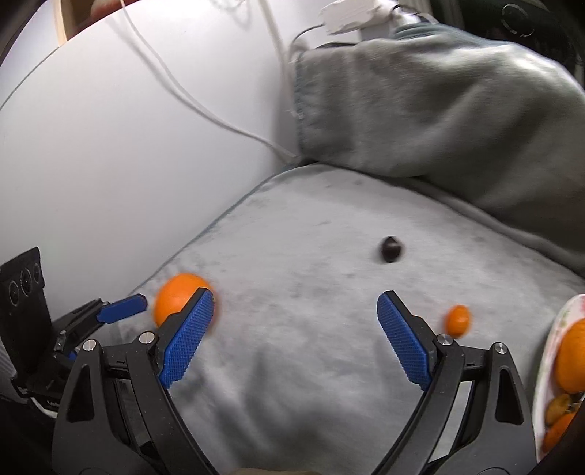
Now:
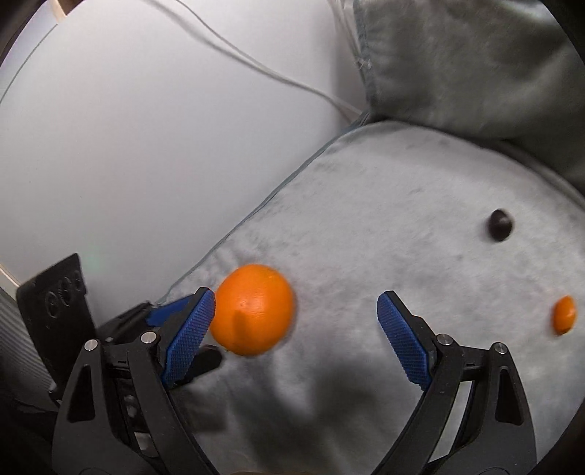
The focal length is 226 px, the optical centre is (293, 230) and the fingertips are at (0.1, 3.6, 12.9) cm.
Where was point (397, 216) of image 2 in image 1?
[305, 243]
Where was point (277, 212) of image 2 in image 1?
[214, 238]
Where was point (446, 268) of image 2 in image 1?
[338, 283]
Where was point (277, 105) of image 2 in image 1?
[222, 149]
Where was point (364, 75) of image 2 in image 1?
[296, 125]
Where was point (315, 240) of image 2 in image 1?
[240, 260]
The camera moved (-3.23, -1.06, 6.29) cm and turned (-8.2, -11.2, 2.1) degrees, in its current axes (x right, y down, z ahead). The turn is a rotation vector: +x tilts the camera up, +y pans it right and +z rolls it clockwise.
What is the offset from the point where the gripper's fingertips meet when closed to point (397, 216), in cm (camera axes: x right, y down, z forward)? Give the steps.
Match in image 1: (305, 243)
Lens distortion: too large to triangulate
Depth by eye ≈ 19.2 cm
Right of the camera ≈ 9.5 cm
Down from the camera ≈ -1.3 cm
From the fingertips = (right, down, depth) - fingertips = (9.5, -1.3, 19.2) - (0.1, 3.6, 12.9) = (9.4, -4.9, 6.3) cm
If I closed now, would that point be between the fingertips? no
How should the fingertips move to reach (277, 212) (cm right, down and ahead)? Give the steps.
Match in image 1: (214, 238)
Lens distortion: too large to triangulate
Depth by eye ≈ 26.8 cm
Right of the camera = (x - centre x) × depth / focal length = (277 - 293) × 26.8 / 226 = -1.9 cm
Down from the camera = (y - centre y) × depth / focal length = (212 - 230) × 26.8 / 226 = -2.1 cm
From the fingertips = (right, down, depth) - fingertips = (-1.9, -2.1, 26.8) - (0.1, 3.6, 12.9) = (-2.0, -5.7, 13.9) cm
If I closed now, would that point be between the fingertips? no
